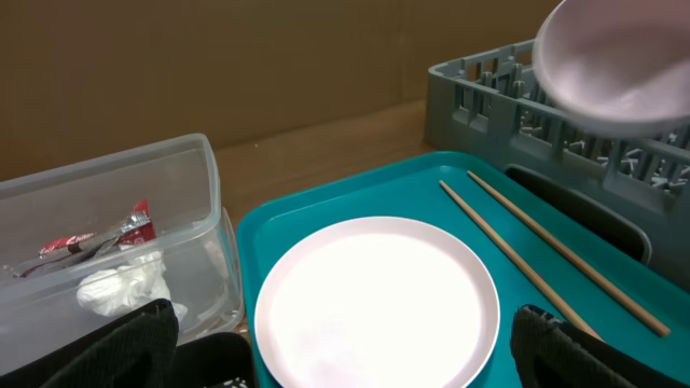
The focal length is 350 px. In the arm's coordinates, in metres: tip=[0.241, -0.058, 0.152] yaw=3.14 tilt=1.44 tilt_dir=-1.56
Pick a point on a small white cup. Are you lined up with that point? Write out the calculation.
Small white cup: pixel (611, 44)
Where the gripper would land if lowered vertically: below the picture
Offset right in the picture ≈ 0.199 m
Offset up in the picture ≈ 0.214 m
Picture right, in the arm's axes = (cos(yaw), sin(yaw)) = (cos(3.14), sin(3.14)) = (-1.000, 0.002)
Picture up, in the arm's axes = (-sin(yaw), cos(yaw)) = (-0.002, -1.000)
Move = offset right × picture right + offset up × picture up = 0.199 × (-1.000, 0.002) + 0.214 × (-0.002, -1.000) = (-0.199, -0.214) m
Target = tip + move = (0.241, -0.058) + (-0.199, -0.214) = (0.042, -0.272) m
Distance to move = √((-0.199)² + (-0.214)²) = 0.292 m
Lined up (within 0.02 m)? 0.292 ≥ 0.02, so no
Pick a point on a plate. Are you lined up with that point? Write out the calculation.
Plate: pixel (377, 316)
Where the gripper would land if lowered vertically: below the picture
Offset right in the picture ≈ 0.009 m
Offset up in the picture ≈ 0.117 m
Picture right, in the arm's axes = (cos(yaw), sin(yaw)) = (cos(3.14), sin(3.14)) = (-1.000, 0.002)
Picture up, in the arm's axes = (-sin(yaw), cos(yaw)) = (-0.002, -1.000)
Move = offset right × picture right + offset up × picture up = 0.009 × (-1.000, 0.002) + 0.117 × (-0.002, -1.000) = (-0.009, -0.117) m
Target = tip + move = (0.241, -0.058) + (-0.009, -0.117) = (0.232, -0.175) m
Distance to move = √((-0.009)² + (-0.117)²) = 0.117 m
Lined up (within 0.02 m)? 0.117 ≥ 0.02, so no
